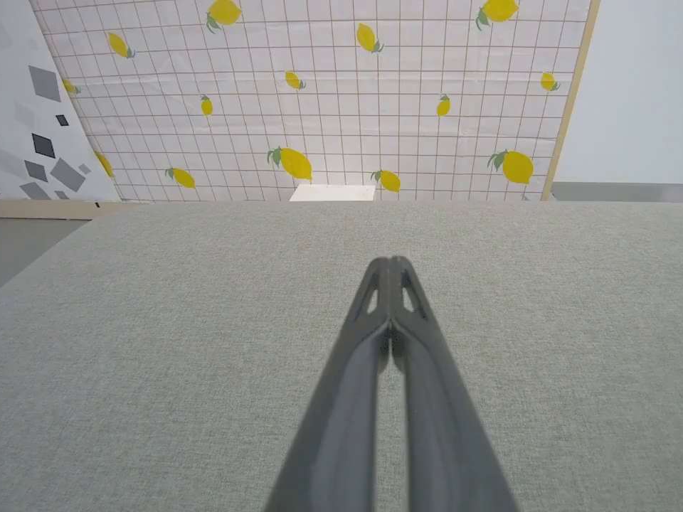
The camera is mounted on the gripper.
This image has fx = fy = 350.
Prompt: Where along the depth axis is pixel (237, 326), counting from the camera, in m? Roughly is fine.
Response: 0.30

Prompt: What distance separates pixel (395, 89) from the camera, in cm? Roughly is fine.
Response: 82

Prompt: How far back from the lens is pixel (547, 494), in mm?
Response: 181

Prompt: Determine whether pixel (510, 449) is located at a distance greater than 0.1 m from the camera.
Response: Yes.

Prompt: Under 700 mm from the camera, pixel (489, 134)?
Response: No.

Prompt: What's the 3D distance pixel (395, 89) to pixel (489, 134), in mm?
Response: 265

